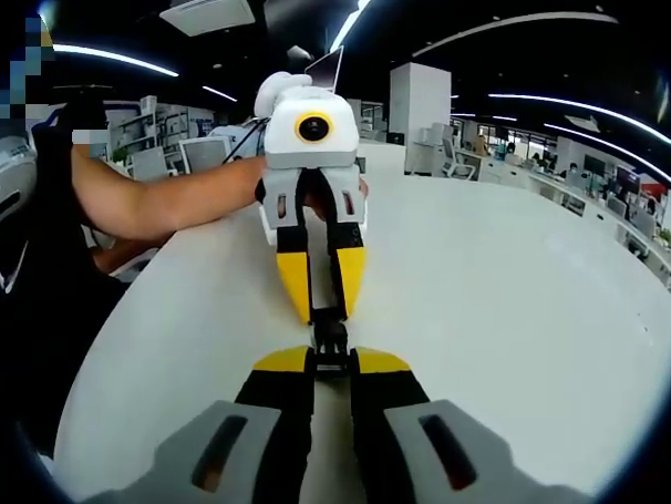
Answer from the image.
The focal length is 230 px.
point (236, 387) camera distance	107 millimetres
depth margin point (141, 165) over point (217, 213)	1496 millimetres
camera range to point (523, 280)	190 millimetres
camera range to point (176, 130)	4154 millimetres
